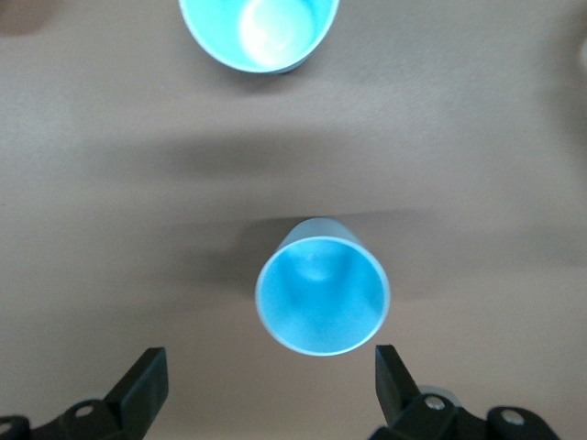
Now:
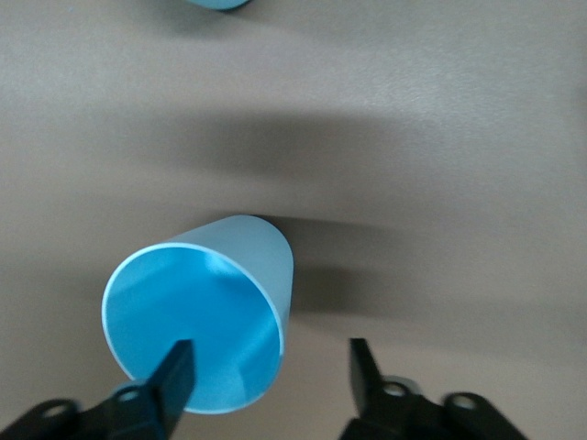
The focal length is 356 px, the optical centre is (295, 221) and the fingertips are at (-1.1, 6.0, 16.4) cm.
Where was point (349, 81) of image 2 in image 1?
[380, 109]
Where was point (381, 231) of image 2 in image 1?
[413, 212]
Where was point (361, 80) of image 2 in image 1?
[388, 107]
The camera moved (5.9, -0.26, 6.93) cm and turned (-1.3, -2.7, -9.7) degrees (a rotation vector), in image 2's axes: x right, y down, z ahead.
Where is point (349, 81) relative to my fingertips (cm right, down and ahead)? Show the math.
In image 1: (380, 109)
Lens distortion: small
Without the rotation = (380, 109) rotated by (1.3, 2.7, 9.7) degrees = (417, 116)
Shift in x = 417 - 349 = 68 px
Pixels from centre = 417 - 295 = 122 px
Depth = (focal length × move right - pixels from centre × move ahead) / shift = (356 × 5.9 - 122 × 6.93) / 68 = (2100.4 - 845.46) / 68 = 1254.94 / 68 = 18.5 cm
Right of the camera = (x - centre x) × depth / focal length = (349 - 295) × 18.5 / 356 = 2.8 cm
Down from the camera = (y - centre y) × depth / focal length = (81 - 221) × 18.5 / 356 = -7.3 cm
Offset = (right, down, depth) - fingertips = (2.8, -7.3, 18.5) - (-1.1, 6.0, 16.4) = (3.9, -13.3, 2.1) cm
Is that point where the fingertips would close? no
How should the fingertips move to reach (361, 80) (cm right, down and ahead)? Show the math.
In image 1: (388, 107)
Lens distortion: small
Without the rotation = (388, 107) rotated by (1.3, 2.7, 9.7) degrees = (426, 115)
Shift in x = 426 - 361 = 65 px
Pixels from centre = 426 - 295 = 131 px
Depth = (focal length × move right - pixels from centre × move ahead) / shift = (356 × 5.9 - 131 × 6.93) / 65 = (2100.4 - 907.83) / 65 = 1192.57 / 65 = 18.3 cm
Right of the camera = (x - centre x) × depth / focal length = (361 - 295) × 18.3 / 356 = 3.4 cm
Down from the camera = (y - centre y) × depth / focal length = (80 - 221) × 18.3 / 356 = -7.2 cm
Offset = (right, down, depth) - fingertips = (3.4, -7.2, 18.3) - (-1.1, 6.0, 16.4) = (4.5, -13.2, 1.9) cm
Is that point where the fingertips would close? no
